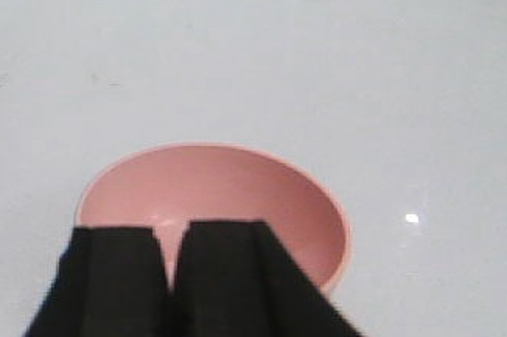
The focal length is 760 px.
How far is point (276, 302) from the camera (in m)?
0.087
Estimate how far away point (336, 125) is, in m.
0.572
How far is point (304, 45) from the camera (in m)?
0.690
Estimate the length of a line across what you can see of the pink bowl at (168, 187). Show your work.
Physical span ≈ 13.2 cm
Opposite edges: (83, 198), (347, 225)
Span in the image = √((347 − 83)² + (225 − 198)²) = 265 px
